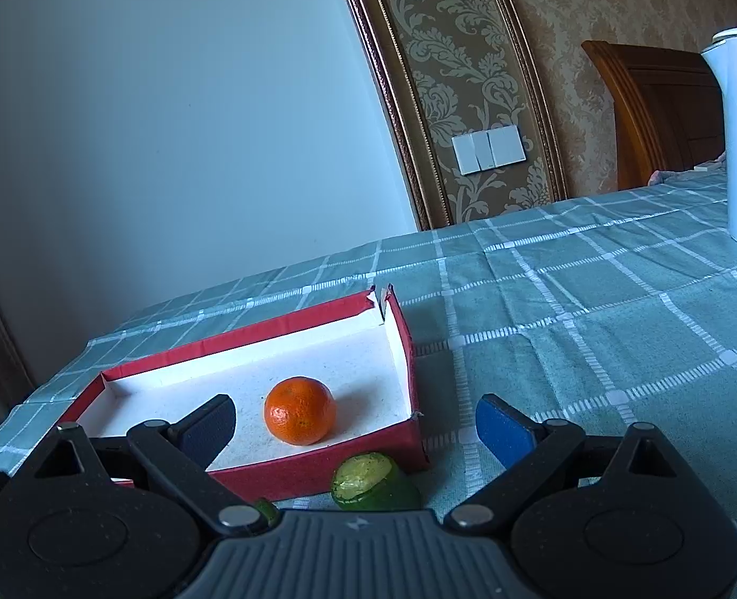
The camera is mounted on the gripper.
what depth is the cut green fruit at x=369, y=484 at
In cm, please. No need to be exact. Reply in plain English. The range from the camera to the cut green fruit at x=369, y=484 is 15 cm.
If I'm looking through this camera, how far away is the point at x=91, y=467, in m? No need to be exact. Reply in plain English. The z-distance from the camera to the point at x=91, y=467 is 0.06 m.
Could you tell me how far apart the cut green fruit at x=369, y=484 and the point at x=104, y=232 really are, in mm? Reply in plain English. The 3D distance between the cut green fruit at x=369, y=484 and the point at x=104, y=232 comes to 947 mm.
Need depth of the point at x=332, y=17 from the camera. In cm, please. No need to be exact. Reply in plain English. The distance between the lens and the point at x=332, y=17 is 74 cm.
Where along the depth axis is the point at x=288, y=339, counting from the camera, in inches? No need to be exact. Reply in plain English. The point at x=288, y=339 sits 14 in from the camera.
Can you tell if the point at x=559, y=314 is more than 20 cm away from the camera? Yes.
